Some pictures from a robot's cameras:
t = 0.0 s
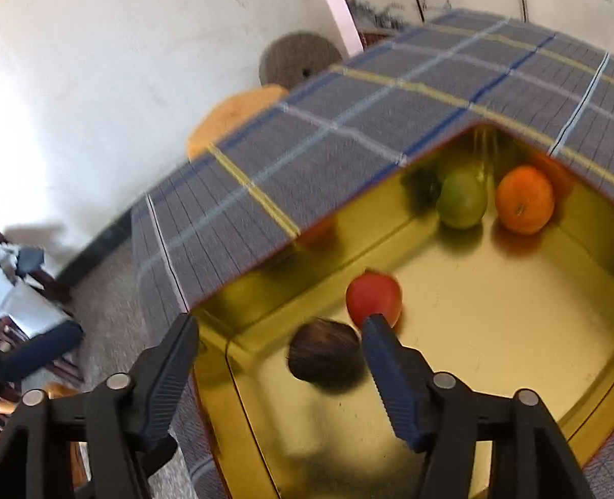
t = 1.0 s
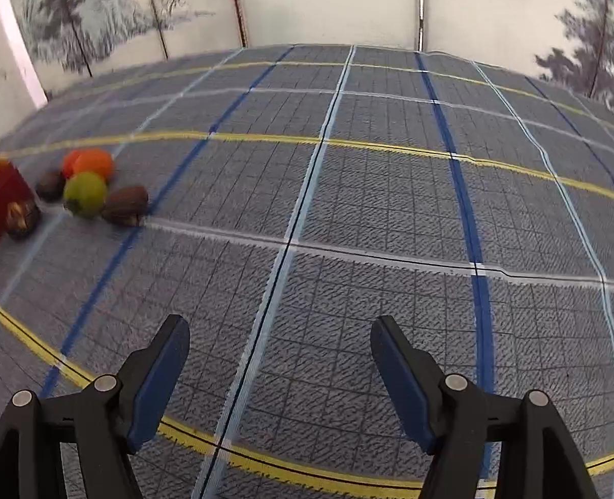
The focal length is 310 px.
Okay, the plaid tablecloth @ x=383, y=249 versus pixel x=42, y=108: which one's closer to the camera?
the plaid tablecloth @ x=383, y=249
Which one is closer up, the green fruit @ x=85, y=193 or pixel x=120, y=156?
the green fruit @ x=85, y=193
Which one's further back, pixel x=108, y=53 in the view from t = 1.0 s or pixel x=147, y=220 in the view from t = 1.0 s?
pixel x=108, y=53 in the view from t = 1.0 s
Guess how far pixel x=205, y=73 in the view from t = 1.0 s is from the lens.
~40.0 centimeters
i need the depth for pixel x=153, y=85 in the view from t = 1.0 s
~40.4 centimeters
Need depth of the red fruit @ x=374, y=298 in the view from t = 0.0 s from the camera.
~15.7 centimeters
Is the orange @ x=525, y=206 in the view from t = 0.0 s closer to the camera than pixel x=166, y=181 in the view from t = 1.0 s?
yes
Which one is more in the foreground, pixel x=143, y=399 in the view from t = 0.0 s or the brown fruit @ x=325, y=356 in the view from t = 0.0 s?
pixel x=143, y=399 in the view from t = 0.0 s
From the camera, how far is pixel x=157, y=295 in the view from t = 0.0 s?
~25.8 centimeters
